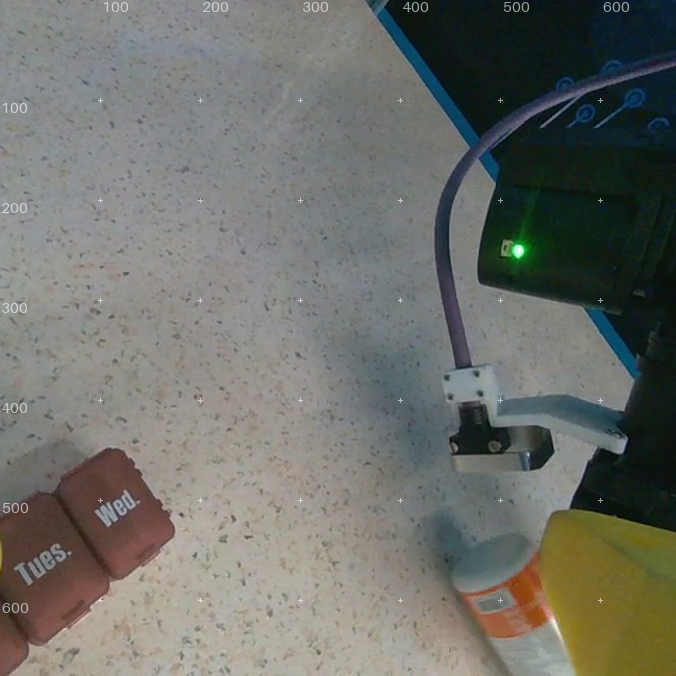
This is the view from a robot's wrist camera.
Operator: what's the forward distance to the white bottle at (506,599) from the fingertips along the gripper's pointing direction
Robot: 103 mm
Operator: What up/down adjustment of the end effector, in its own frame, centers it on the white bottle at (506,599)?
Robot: down by 148 mm
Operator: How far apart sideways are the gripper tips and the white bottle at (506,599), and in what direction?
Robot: right by 111 mm
